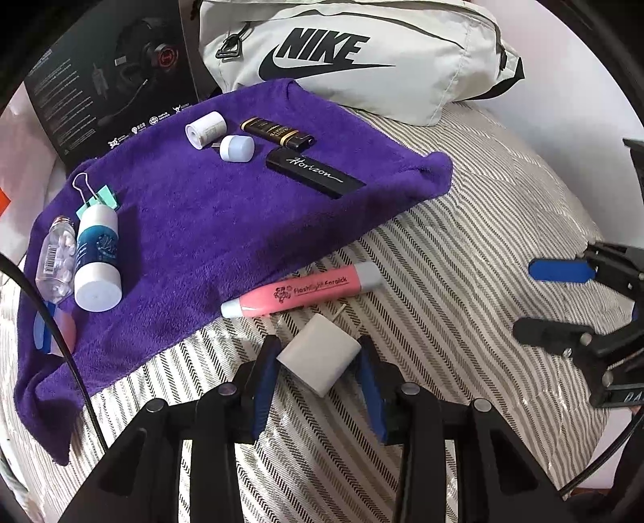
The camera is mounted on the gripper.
**Question:** Which edge of the photo, left or right, is the purple towel at x=193, y=225 nearer to?
A) left
B) right
**Answer:** A) left

**Question:** If a grasp were aimed at the exact centre of this view, on which side of the gripper would the purple towel at x=193, y=225 be, right or left?
A) left
B) right
**Answer:** A) left

